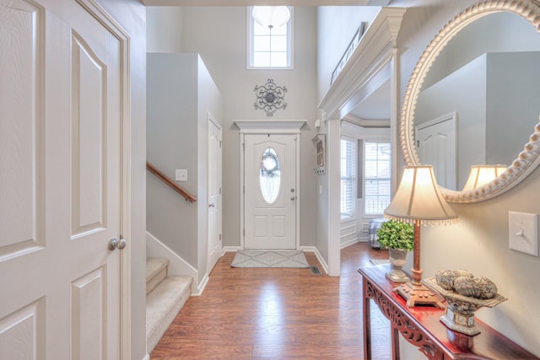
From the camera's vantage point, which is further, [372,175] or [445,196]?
[372,175]

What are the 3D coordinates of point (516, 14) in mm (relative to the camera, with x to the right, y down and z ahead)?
(748, -501, 735)

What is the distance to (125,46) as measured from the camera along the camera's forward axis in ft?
4.41

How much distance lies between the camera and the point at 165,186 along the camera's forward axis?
8.59 ft

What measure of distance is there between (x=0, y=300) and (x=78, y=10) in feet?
3.63

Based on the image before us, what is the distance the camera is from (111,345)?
124 cm

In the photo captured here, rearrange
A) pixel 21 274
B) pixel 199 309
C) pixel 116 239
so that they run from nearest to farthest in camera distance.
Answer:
pixel 21 274
pixel 116 239
pixel 199 309

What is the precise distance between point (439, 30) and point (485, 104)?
458mm

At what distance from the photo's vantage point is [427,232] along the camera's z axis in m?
1.21

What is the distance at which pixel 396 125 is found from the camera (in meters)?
1.39

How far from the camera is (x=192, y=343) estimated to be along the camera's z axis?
1.86m

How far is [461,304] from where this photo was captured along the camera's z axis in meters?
0.76

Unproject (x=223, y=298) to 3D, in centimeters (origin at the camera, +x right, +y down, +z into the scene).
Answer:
(-49, 124, 252)

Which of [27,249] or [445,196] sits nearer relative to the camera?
[27,249]

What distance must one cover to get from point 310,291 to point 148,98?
2746 millimetres

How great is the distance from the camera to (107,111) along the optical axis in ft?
3.93

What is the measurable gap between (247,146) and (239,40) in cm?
185

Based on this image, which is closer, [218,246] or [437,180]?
[437,180]

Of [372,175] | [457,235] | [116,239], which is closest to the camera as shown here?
[457,235]

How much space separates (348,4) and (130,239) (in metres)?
1.97

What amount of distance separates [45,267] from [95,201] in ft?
1.10

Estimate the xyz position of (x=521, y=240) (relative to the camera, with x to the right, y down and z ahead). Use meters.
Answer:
(0.76, 0.18, 0.73)

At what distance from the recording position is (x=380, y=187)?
5.01 m
